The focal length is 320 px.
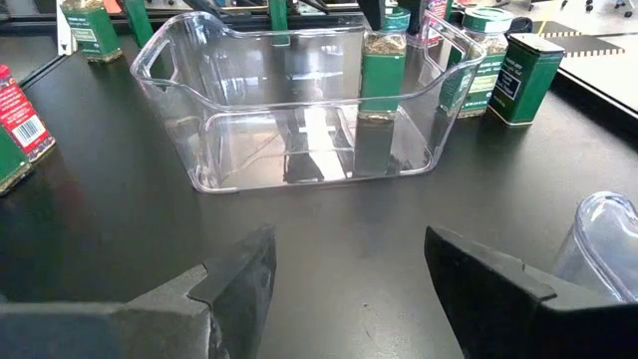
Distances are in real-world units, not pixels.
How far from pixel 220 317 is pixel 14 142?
0.342m

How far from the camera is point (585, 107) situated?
408mm

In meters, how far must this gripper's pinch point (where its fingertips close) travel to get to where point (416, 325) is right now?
0.122

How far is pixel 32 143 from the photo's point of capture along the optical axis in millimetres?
307

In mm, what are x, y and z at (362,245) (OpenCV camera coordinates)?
(29, 49, 245)

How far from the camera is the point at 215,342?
63 millimetres

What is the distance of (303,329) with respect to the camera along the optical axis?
196 millimetres

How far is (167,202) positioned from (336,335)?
184 millimetres

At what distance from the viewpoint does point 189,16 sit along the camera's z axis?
318 mm

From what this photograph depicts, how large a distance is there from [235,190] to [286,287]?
0.110m

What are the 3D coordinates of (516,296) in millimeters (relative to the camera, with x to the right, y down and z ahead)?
(38, 23, 63)

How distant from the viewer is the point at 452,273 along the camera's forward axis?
0.088 m

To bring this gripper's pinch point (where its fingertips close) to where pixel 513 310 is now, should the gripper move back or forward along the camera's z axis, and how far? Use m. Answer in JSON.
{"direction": "back", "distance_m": 0.045}

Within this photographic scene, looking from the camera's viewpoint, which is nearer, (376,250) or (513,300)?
(513,300)

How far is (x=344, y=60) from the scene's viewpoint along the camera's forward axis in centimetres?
37.3

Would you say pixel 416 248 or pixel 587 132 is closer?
pixel 416 248

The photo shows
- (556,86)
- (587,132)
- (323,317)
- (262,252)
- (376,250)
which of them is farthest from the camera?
(556,86)

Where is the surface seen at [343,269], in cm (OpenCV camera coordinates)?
(1.4, 6.2, 22.8)

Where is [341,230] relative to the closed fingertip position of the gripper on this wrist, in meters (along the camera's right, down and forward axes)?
(0.004, 0.021, 0.147)

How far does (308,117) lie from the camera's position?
0.242 meters

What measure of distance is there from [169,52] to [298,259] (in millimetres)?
212

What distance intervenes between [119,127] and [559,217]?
0.463m

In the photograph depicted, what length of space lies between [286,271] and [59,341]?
196 mm

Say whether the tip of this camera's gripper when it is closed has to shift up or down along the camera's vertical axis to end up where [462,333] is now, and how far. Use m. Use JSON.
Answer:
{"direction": "down", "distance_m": 0.021}

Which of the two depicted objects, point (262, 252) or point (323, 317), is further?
point (323, 317)

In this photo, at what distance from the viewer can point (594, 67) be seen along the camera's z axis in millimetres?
486

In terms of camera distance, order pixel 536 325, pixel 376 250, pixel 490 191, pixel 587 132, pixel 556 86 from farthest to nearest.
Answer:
pixel 556 86
pixel 587 132
pixel 490 191
pixel 376 250
pixel 536 325
